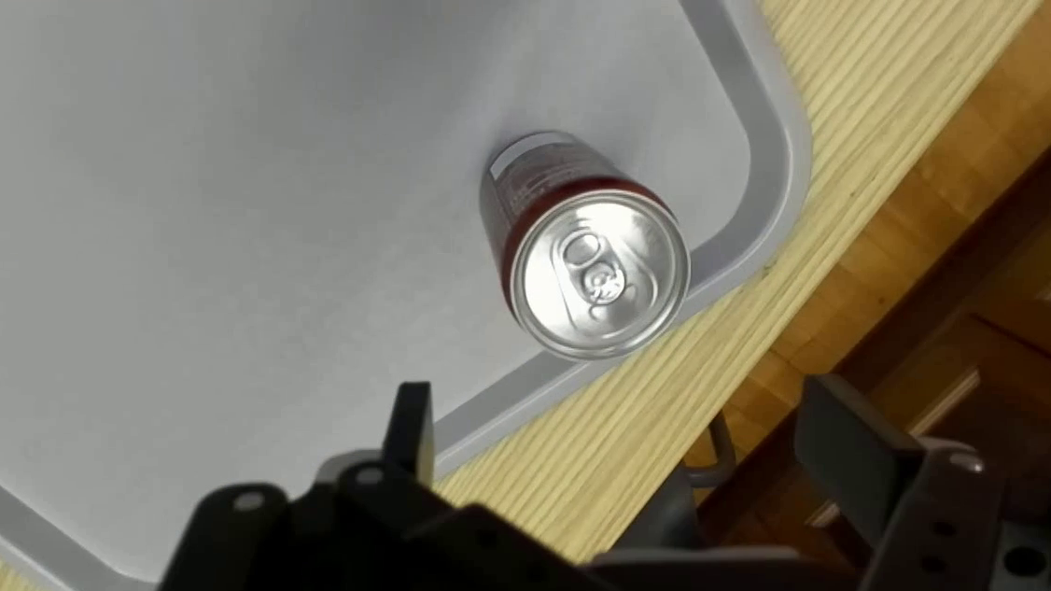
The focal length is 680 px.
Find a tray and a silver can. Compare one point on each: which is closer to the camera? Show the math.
Tray: at (189, 262), depth ~ 29.2 cm
Silver can: at (591, 253), depth ~ 20.0 cm
Comparison: 20.0 < 29.2
Closer: silver can
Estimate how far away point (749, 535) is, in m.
1.151
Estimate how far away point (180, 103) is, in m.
0.266
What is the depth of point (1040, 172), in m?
1.084
